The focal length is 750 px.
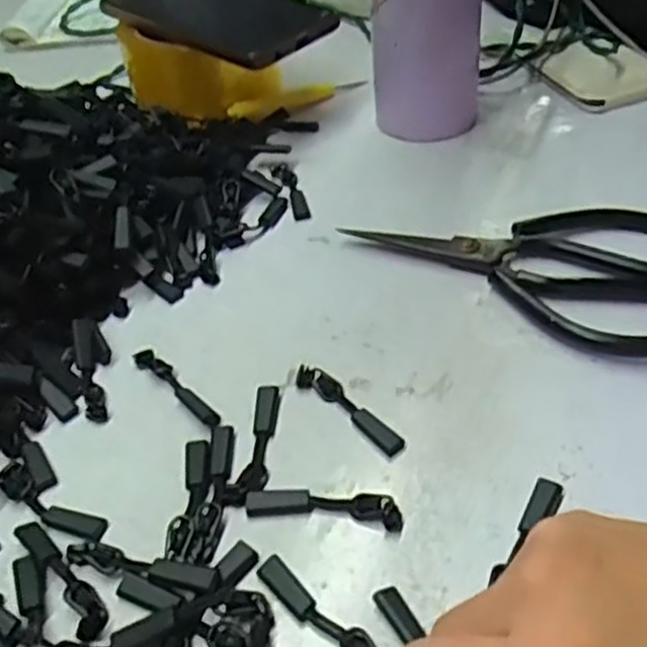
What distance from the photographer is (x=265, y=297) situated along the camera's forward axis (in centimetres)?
37.6

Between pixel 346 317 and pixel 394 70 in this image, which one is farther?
pixel 394 70

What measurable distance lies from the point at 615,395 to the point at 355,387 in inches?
4.21

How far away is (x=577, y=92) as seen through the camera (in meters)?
0.48

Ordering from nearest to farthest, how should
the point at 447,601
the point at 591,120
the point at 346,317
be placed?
the point at 447,601, the point at 346,317, the point at 591,120

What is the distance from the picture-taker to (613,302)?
13.56 inches

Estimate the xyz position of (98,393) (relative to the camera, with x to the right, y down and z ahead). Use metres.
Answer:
(-0.098, 0.030, 0.332)

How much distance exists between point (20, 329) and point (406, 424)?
17.0 cm

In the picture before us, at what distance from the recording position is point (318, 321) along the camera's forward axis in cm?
35.7

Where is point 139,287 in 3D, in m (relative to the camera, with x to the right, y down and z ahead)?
(-0.093, -0.018, 0.384)

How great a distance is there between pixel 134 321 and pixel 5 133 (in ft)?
0.34

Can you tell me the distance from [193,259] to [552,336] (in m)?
0.18

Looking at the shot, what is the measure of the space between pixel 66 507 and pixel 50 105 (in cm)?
19.6

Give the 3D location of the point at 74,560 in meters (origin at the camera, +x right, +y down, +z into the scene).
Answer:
(-0.088, 0.084, 0.272)

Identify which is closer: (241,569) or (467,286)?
(241,569)

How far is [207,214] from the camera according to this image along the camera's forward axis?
40.4 cm

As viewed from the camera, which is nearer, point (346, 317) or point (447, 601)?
point (447, 601)

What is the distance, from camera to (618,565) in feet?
0.62

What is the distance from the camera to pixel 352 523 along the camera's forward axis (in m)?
0.28

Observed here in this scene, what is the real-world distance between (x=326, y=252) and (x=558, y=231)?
0.12 meters

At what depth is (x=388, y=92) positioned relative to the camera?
45.4 cm

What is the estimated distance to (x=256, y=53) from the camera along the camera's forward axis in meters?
0.43

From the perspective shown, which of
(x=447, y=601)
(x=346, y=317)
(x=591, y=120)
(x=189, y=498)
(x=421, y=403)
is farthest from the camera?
(x=591, y=120)
